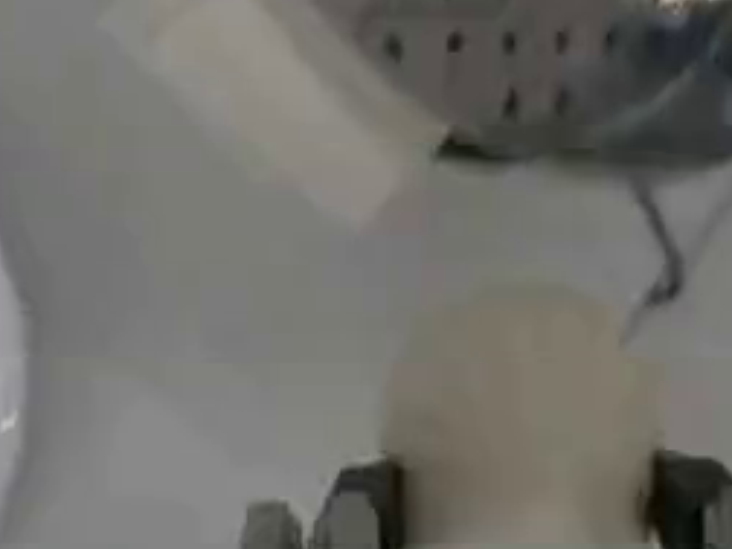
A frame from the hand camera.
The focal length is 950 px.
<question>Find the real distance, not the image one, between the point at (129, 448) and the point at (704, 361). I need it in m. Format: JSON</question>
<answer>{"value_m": 0.371}</answer>
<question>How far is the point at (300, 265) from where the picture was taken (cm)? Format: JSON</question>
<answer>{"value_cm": 48.6}</answer>
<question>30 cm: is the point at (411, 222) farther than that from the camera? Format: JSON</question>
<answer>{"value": true}</answer>
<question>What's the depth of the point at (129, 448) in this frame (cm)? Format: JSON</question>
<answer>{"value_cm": 46.3}</answer>
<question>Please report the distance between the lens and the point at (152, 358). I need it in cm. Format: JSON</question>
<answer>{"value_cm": 46.2}</answer>
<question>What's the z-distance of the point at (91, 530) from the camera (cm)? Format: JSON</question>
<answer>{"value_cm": 46.2}</answer>
